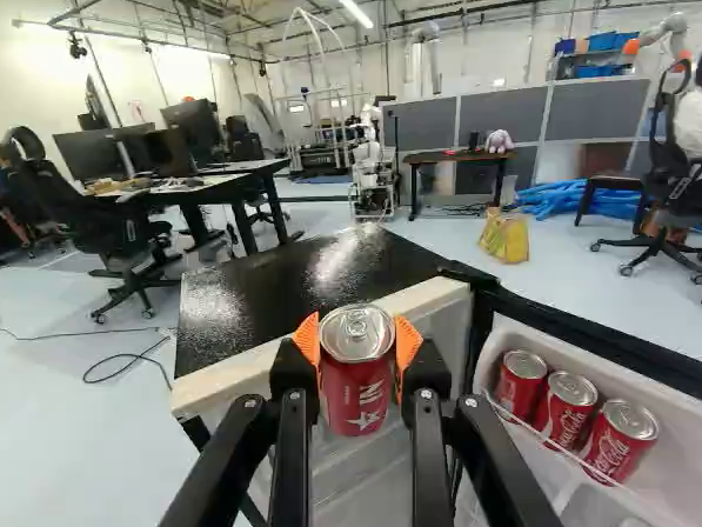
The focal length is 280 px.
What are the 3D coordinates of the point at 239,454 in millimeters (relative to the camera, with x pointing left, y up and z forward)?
(42, -72, 102)

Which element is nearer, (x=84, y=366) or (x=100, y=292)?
(x=84, y=366)

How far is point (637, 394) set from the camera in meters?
0.297

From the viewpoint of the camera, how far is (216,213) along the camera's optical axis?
4318 millimetres

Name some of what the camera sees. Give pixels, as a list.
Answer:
- red can [359,394]

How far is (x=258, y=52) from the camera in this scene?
22.872ft

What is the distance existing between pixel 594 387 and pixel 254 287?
21.44 inches

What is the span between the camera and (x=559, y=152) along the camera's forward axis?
3.016 m

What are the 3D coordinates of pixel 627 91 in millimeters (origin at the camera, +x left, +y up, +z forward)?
(-2633, 1643, 2619)

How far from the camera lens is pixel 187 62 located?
6.220 metres

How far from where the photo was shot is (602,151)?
9.448ft

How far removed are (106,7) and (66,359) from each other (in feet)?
20.720

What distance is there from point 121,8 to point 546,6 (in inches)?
325.56

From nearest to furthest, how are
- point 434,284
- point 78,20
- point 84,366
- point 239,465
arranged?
1. point 239,465
2. point 434,284
3. point 84,366
4. point 78,20

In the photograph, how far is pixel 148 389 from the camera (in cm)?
135.3

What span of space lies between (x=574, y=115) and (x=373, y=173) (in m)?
2.102

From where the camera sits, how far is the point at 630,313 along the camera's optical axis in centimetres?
147.7

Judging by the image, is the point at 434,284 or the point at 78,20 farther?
the point at 78,20
